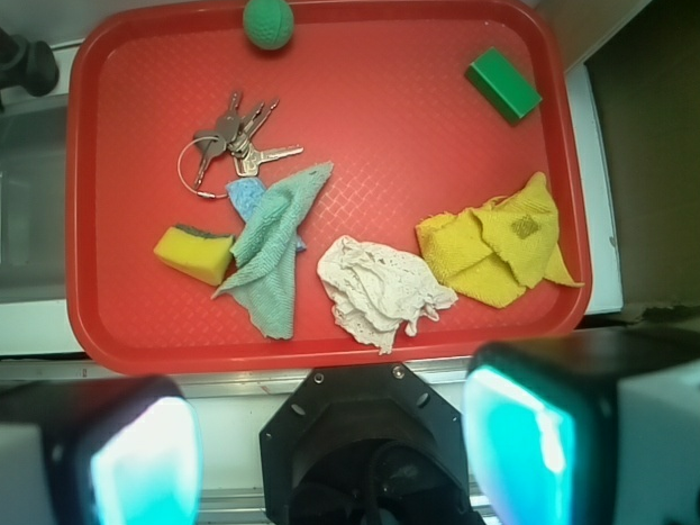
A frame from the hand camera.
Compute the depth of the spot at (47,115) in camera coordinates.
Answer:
About 285 millimetres.
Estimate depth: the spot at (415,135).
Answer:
About 307 millimetres.
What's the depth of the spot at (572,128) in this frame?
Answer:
About 303 millimetres.
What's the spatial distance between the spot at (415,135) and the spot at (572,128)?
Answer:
About 131 millimetres.
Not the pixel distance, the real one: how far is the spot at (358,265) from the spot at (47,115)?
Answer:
About 293 millimetres.
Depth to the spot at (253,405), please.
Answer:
About 279 millimetres.
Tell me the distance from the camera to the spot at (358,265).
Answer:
About 273 millimetres.
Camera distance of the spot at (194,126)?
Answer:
About 288 millimetres.
